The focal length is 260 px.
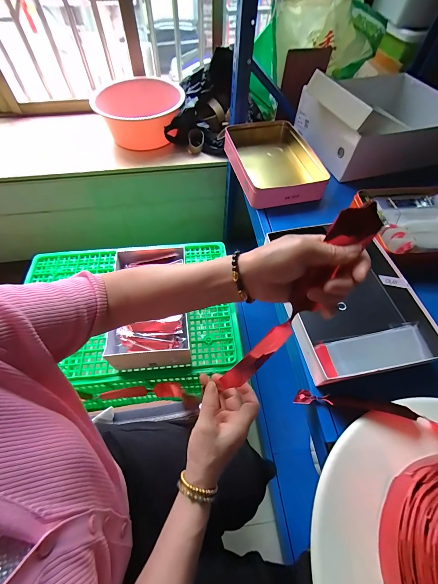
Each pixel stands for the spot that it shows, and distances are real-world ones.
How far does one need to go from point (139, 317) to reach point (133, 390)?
15.33 inches

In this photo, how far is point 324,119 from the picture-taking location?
2.352ft

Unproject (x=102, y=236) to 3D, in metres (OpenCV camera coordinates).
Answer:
(-0.633, -0.298, 1.371)

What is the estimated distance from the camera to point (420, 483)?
1.024 feet

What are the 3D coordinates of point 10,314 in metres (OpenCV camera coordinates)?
(-0.186, 0.020, 0.222)

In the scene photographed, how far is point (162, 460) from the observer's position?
0.449m

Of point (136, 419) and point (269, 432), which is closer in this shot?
point (136, 419)

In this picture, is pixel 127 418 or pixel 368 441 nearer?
pixel 368 441

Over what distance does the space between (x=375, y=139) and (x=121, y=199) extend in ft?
3.223

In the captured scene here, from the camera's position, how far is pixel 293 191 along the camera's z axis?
0.639m

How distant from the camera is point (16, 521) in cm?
17.6

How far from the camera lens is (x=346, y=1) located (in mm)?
732

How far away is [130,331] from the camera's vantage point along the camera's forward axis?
63.1cm

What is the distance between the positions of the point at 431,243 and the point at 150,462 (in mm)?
676

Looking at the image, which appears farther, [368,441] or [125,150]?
[125,150]

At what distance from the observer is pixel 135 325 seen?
64.9cm

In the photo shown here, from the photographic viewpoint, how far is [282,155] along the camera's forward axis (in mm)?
849

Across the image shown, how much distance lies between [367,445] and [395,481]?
0.046 meters

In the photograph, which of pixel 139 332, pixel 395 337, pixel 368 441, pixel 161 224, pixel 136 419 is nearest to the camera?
pixel 368 441

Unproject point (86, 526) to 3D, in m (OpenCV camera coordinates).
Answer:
(-0.116, 0.204, 0.215)

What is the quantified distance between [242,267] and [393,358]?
326mm

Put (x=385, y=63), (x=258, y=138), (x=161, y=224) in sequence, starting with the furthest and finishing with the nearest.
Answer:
(x=161, y=224) → (x=385, y=63) → (x=258, y=138)

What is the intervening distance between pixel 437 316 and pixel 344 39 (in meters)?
0.857
